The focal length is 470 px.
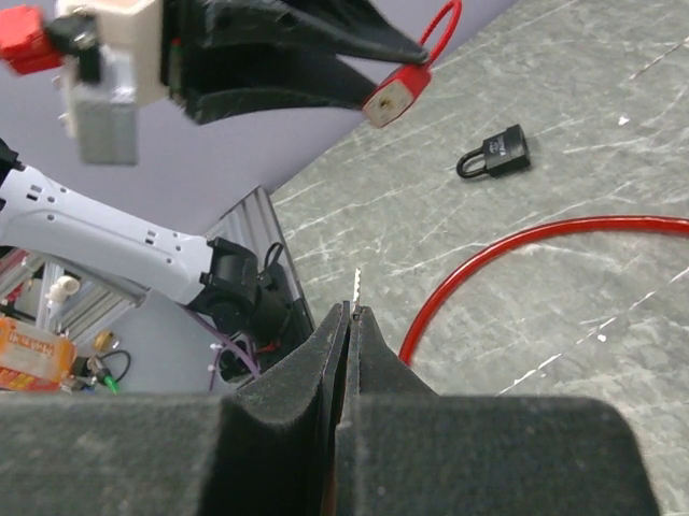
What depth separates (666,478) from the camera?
32.8cm

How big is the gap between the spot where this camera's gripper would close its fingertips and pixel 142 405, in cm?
11.7

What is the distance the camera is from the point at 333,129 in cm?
79.4

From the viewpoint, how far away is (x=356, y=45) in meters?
0.245

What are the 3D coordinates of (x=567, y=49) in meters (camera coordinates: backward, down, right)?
(-0.603, -0.279, 0.299)

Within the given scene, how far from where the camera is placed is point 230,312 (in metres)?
0.538

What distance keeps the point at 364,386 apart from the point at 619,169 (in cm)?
50.1

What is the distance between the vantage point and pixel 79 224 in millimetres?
452

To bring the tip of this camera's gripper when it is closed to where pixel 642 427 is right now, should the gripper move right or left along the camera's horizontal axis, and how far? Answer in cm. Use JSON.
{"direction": "right", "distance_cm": 23.1}

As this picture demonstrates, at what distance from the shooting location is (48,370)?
2.669ft

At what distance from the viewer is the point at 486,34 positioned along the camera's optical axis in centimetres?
71.6

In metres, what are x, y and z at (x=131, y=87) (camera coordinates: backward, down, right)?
(-0.197, -0.071, -0.088)

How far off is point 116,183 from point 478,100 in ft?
1.851

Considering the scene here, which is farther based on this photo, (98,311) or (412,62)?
(98,311)

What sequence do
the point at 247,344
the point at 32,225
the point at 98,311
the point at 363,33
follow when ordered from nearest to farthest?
the point at 363,33, the point at 32,225, the point at 247,344, the point at 98,311

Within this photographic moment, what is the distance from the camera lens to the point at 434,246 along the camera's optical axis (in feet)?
1.831

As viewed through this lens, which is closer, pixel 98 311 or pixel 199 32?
pixel 199 32

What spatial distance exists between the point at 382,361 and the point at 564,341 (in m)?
0.382

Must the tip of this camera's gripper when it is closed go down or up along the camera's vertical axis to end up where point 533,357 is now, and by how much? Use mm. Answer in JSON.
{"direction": "down", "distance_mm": 75}

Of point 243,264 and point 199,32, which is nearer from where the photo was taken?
point 199,32

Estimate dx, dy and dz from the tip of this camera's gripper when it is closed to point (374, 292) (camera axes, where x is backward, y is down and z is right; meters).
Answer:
(-0.423, 0.025, 0.034)

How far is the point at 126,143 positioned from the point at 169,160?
581 mm

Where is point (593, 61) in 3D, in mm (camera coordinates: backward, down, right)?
(-568, -248, 315)

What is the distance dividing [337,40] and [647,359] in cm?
35.0

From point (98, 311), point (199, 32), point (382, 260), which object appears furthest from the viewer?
point (98, 311)

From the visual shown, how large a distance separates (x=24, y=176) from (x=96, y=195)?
0.331 metres

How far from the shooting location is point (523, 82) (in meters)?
0.618
